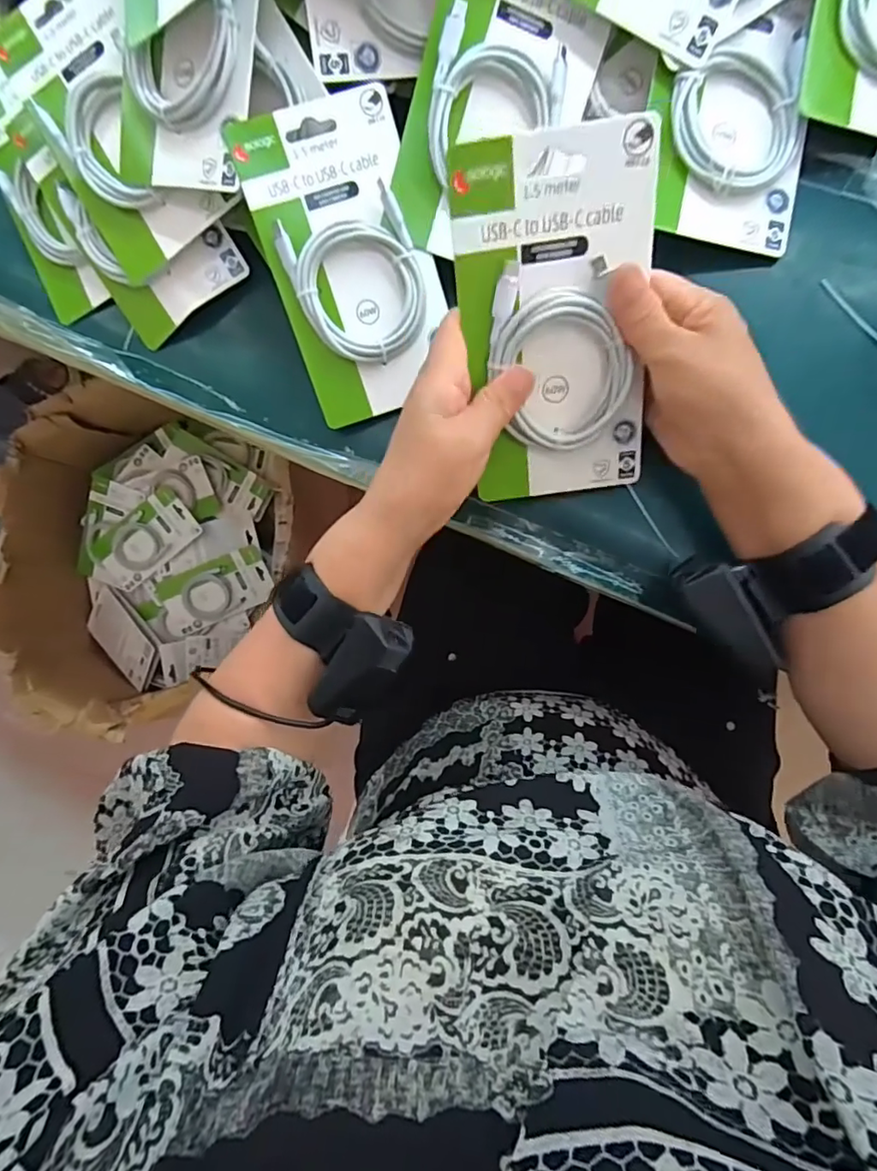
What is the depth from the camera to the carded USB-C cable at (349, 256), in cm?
35.9
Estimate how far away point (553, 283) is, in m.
0.300
